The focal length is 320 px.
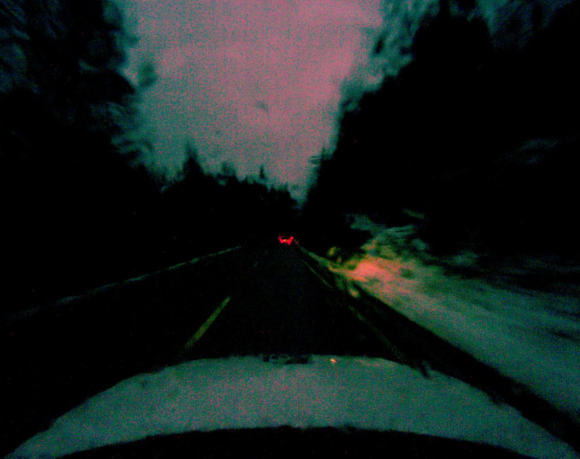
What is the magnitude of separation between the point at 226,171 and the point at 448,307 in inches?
2313

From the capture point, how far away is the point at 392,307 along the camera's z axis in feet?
21.1

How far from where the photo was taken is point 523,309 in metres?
5.23

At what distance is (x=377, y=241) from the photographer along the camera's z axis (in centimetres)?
1392

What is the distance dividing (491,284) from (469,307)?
862 mm

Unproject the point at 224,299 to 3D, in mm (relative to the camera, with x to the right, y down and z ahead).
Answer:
(-1621, 1699, 7858)

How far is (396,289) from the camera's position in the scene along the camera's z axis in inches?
342

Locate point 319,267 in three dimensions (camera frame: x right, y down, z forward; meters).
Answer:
(1.51, 1.92, 16.59)

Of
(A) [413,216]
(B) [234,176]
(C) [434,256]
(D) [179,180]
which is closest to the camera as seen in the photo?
(C) [434,256]

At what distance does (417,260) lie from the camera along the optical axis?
35.6 feet

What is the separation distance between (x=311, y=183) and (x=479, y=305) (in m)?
51.8

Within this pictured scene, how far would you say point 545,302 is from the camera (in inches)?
202

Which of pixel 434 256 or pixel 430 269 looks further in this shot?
pixel 434 256

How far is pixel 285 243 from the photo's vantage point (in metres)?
68.1

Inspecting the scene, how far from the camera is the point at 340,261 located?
47.6ft

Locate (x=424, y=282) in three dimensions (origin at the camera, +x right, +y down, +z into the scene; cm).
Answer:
(372, 146, 891)

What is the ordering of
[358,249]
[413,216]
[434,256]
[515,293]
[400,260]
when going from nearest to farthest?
[515,293], [434,256], [400,260], [358,249], [413,216]

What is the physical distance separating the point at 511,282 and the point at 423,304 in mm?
1689

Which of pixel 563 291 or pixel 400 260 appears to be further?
pixel 400 260

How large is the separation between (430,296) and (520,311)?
2429 mm

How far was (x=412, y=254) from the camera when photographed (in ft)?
38.2

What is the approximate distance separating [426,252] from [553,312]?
19.9 feet

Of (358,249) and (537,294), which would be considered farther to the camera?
(358,249)
